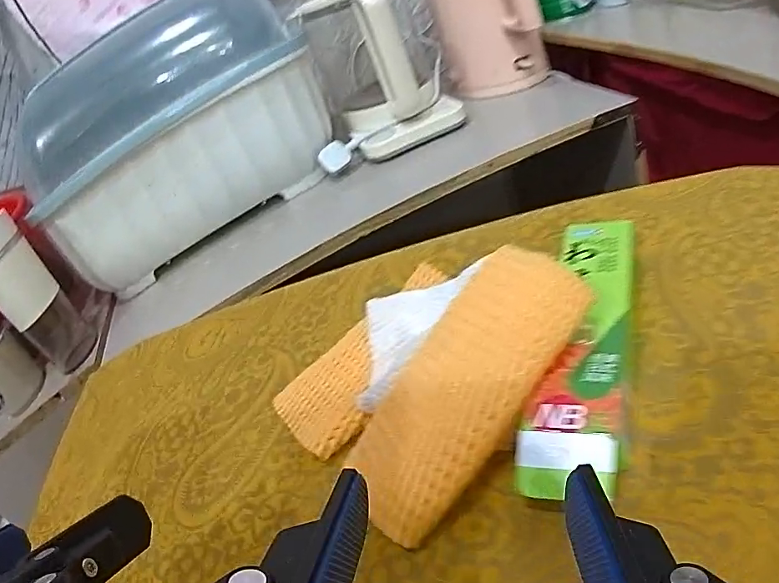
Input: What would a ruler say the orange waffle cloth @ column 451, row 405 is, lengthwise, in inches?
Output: about 5.5in
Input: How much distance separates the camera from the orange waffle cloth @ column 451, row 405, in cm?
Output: about 21.8cm
